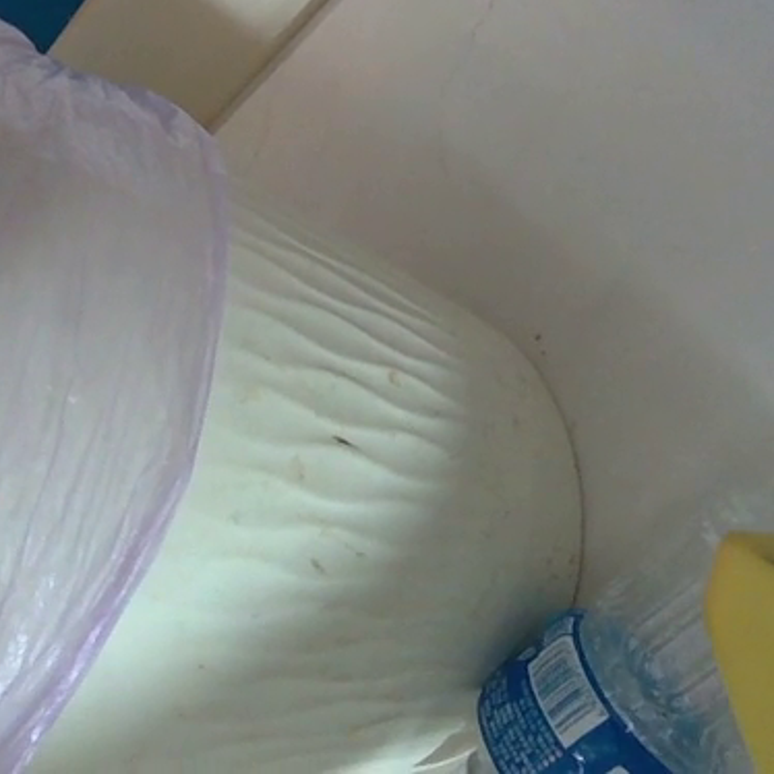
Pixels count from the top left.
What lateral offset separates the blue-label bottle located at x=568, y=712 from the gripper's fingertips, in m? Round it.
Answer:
0.08 metres to the right.
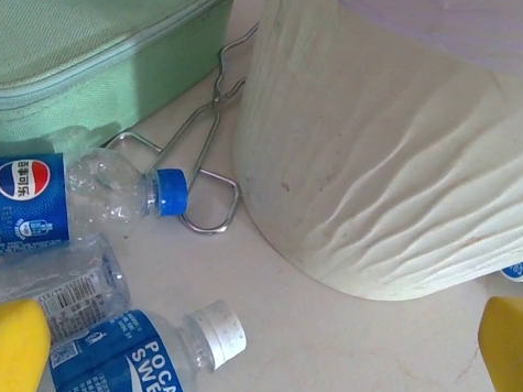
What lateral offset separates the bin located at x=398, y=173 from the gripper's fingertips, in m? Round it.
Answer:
0.06 metres to the right.
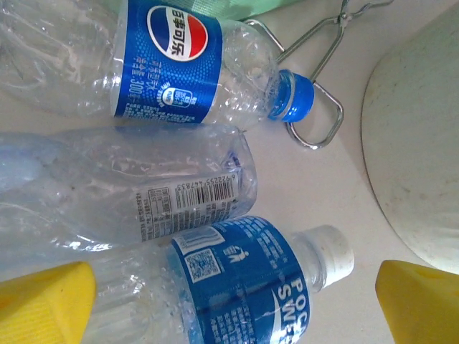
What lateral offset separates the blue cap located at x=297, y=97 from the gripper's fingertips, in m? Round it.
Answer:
0.04 metres to the right.
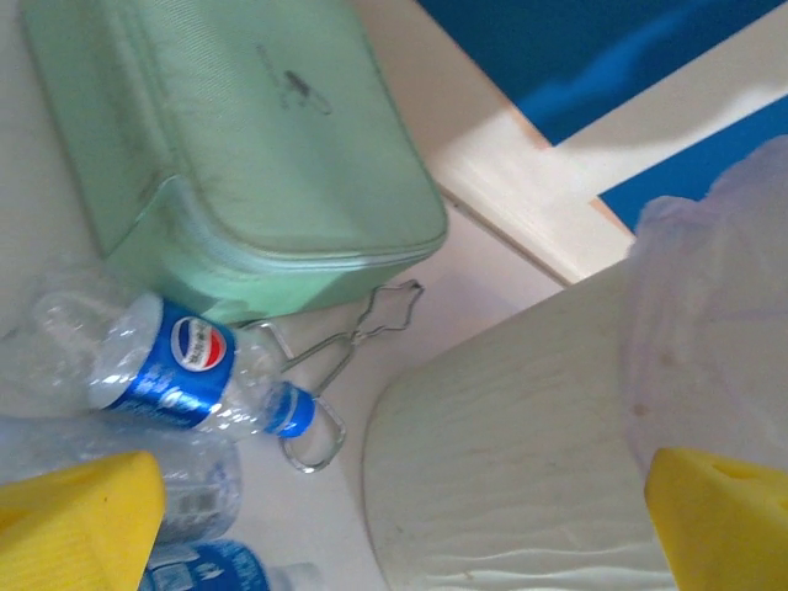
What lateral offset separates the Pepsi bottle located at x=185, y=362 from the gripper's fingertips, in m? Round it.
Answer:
0.10 metres to the left.
